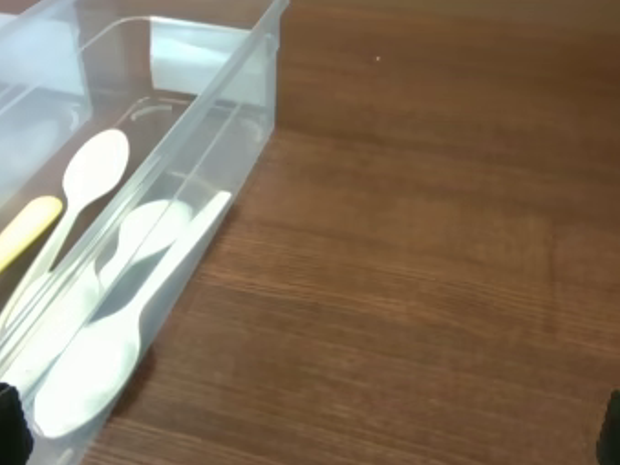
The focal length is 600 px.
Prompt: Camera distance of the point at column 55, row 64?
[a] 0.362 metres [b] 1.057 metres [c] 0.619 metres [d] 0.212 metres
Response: a

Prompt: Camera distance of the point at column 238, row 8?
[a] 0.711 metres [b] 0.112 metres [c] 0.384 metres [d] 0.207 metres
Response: c

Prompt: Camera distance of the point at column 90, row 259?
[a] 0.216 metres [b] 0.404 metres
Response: a

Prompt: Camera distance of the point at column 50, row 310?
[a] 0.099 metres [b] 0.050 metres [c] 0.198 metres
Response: c

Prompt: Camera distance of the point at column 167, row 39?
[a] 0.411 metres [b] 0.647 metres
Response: a

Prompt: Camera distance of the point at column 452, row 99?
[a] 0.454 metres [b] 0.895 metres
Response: a

